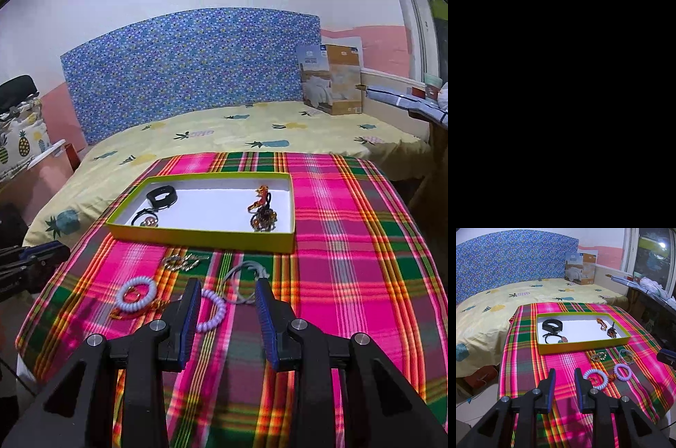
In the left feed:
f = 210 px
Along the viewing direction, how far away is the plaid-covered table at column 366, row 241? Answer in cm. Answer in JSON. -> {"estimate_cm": 24.3}
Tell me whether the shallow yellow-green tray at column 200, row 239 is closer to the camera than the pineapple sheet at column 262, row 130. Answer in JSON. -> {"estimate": true}
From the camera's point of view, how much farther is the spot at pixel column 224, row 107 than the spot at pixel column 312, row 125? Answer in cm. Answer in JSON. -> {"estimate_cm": 42.9}
